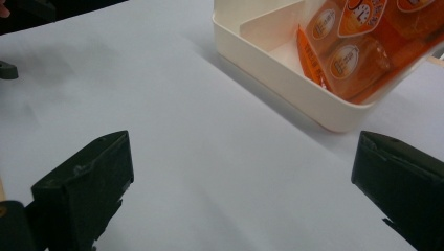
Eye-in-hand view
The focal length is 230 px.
Could you estimate how far the point at <431, 205> is from the camera?
A: 59 millimetres
B: 107 millimetres
C: 194 millimetres
A
distance from camera to the bag at <355, 47>?
A: 106 millimetres
B: 1067 millimetres
C: 495 millimetres
D: 229 millimetres
D
How far does the point at <167, 144> lie from the point of view of this shot?
A: 243 millimetres
B: 134 millimetres
A
How far into the scene is the point at <229, 216>, counting from the camera?
A: 69 millimetres
B: 115 millimetres
C: 41 millimetres
D: 193 millimetres
D
the depth at the point at <165, 134>?
A: 251 millimetres
B: 154 millimetres
C: 667 millimetres
D: 410 millimetres
A
Give me the depth of the point at <220, 229>.
A: 397 millimetres
B: 188 millimetres
B
What's the camera's distance to the point at <365, 110>?
A: 201 millimetres
B: 96 millimetres
A
